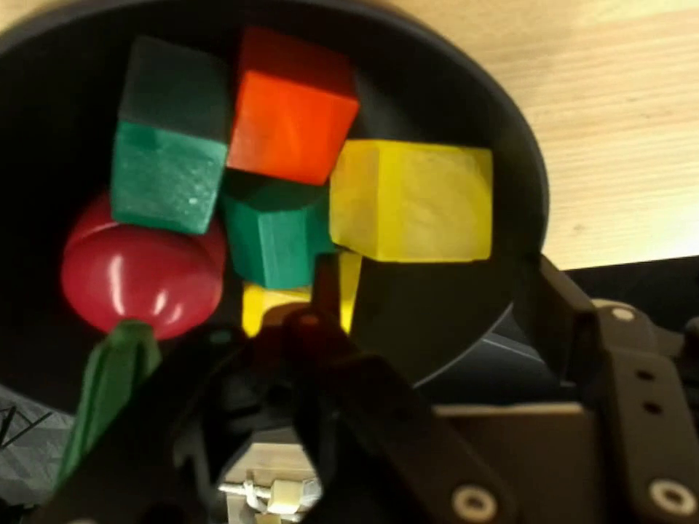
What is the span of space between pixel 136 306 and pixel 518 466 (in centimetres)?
12.8

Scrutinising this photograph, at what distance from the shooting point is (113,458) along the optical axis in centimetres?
8.1

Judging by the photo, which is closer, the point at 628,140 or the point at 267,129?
the point at 267,129

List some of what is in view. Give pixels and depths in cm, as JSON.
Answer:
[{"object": "radish", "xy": [142, 276], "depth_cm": 16.9}]

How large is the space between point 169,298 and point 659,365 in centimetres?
13.6

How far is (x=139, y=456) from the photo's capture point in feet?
0.267

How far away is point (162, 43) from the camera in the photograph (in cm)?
15.9

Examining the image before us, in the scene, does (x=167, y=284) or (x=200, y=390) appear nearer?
(x=200, y=390)

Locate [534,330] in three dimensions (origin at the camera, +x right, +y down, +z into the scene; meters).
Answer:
(0.057, 0.021, 0.163)

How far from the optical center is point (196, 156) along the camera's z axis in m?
0.151

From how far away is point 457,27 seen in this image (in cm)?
16.9

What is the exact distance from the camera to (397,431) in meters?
0.080

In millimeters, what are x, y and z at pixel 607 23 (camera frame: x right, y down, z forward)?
(81, -75, 168)

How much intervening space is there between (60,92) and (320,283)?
3.84 inches

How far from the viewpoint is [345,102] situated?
0.149 meters

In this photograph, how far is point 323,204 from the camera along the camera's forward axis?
7.11 inches

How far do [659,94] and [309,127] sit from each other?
0.123 meters

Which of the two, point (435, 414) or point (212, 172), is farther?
point (212, 172)
